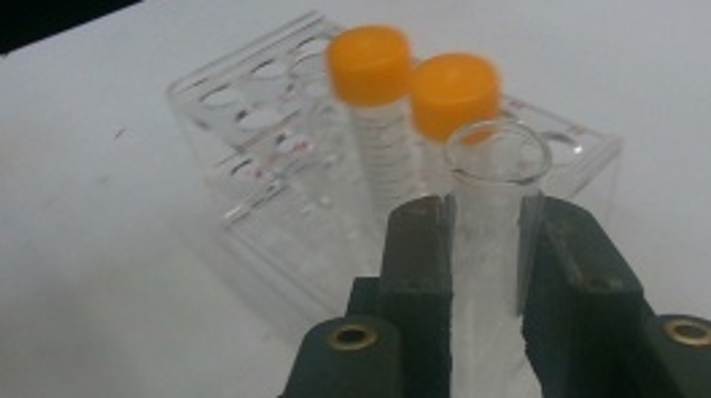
Measured across, the orange cap @ (367, 55) comes to 1.9 cm.
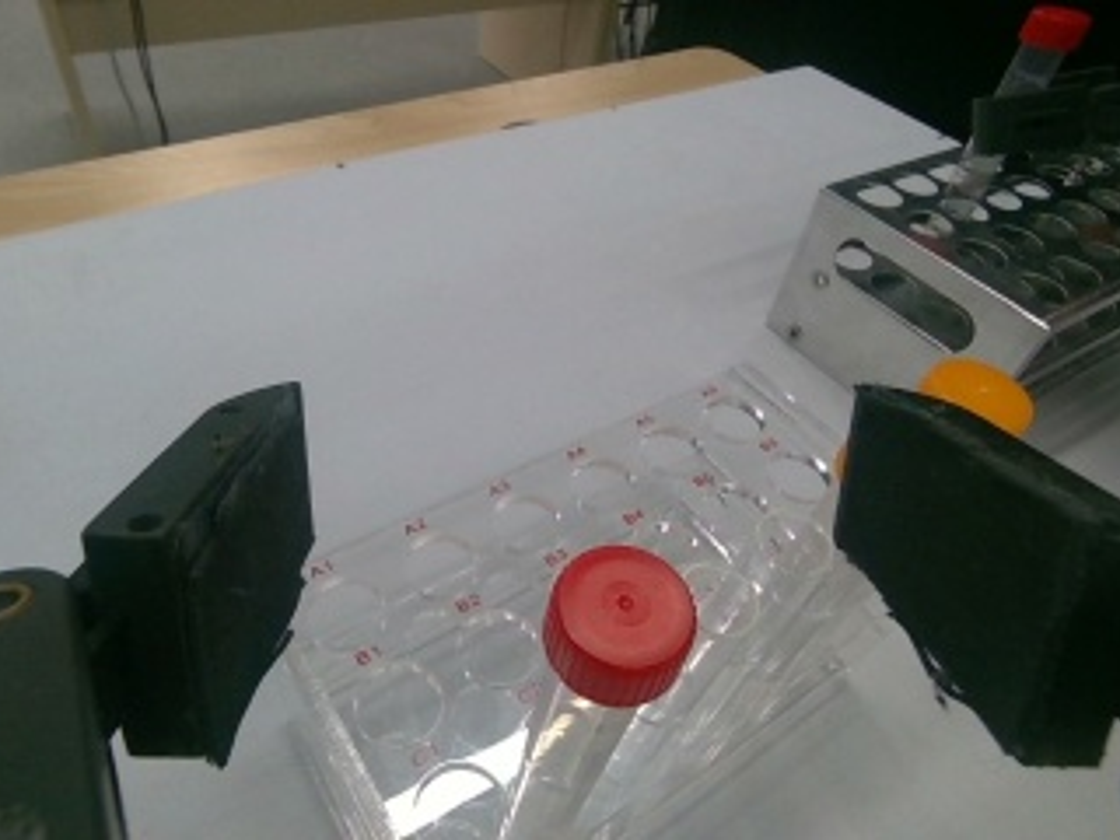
Measured across, the red cap @ (624, 614) comes to 2.0 cm.
